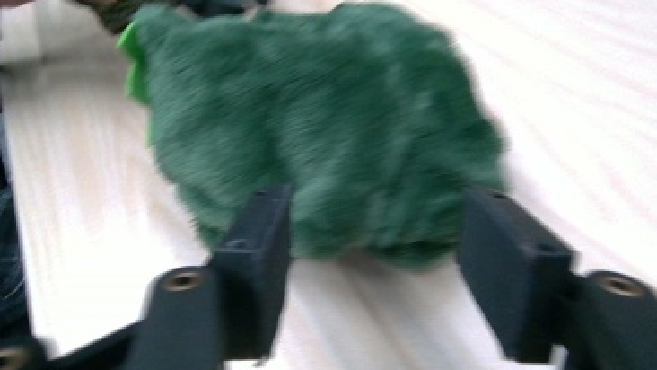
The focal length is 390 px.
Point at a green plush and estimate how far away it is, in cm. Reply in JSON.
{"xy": [320, 101], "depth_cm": 13.2}
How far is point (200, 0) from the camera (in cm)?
18.4
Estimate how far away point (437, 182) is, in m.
0.128
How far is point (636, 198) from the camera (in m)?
0.173
